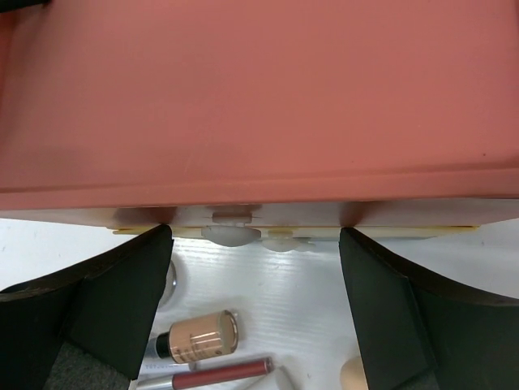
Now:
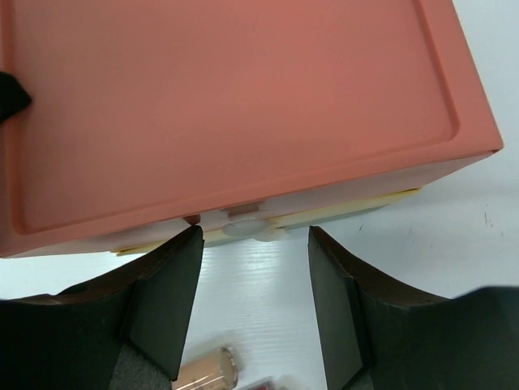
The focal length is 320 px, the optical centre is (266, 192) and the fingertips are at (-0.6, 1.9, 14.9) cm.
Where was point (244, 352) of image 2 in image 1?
[249, 321]
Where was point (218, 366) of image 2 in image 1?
[218, 328]
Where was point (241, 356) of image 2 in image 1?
[245, 324]
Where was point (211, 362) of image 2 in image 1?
[210, 323]
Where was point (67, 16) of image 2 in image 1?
out of view
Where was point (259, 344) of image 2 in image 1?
[266, 317]
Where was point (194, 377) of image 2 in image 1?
[191, 333]
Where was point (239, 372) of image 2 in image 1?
[240, 341]
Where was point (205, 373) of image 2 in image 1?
[203, 331]
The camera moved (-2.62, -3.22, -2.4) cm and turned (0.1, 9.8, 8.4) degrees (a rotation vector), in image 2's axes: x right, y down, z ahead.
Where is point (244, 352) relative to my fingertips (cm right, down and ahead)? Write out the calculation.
In image 1: (249, 321)
Lens distortion: small
With the camera's turn undone = (249, 321) rotated by (-0.1, -9.8, -8.4) degrees = (213, 329)
Disparity in x = 213 − 244 = -31 px
Pixels from centre = 213 − 266 = -53 px
Depth = (focal length × move right − pixels from centre × move ahead) ÷ disparity = (320 × (-2.62) − (-53) × (-2.4)) ÷ (-31) = (-838.4 − 127.2) ÷ (-31) = -965.6 ÷ (-31) = 31.1 cm
Right of the camera ≈ -2.2 cm
Down from the camera ≈ 15.7 cm
Offset = (right, down, depth) − fingertips = (-2.2, 15.7, 31.1) − (-0.6, 1.9, 14.9) = (-1.6, 13.8, 16.2) cm
Between the fingers? no
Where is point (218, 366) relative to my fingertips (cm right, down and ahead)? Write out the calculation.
In image 1: (218, 328)
Lens distortion: small
With the camera's turn undone = (218, 328) rotated by (-0.1, -9.8, -8.4) degrees = (182, 343)
Disparity in x = 182 − 218 = -36 px
Pixels from centre = 182 − 266 = -84 px
Depth = (focal length × move right − pixels from centre × move ahead) ÷ disparity = (320 × (-2.62) − (-84) × (-2.4)) ÷ (-36) = (-838.4 − 201.6) ÷ (-36) = -1040 ÷ (-36) = 28.9 cm
Right of the camera = (x − centre x) × depth ÷ focal length = (218 − 266) × 28.9 ÷ 320 = -4.3 cm
Down from the camera = (y − centre y) × depth ÷ focal length = (366 − 192) × 28.9 ÷ 320 = 15.7 cm
Offset = (right, down, depth) − fingertips = (-4.3, 15.7, 28.9) − (-0.6, 1.9, 14.9) = (-3.7, 13.8, 14.0) cm
Between the fingers? no
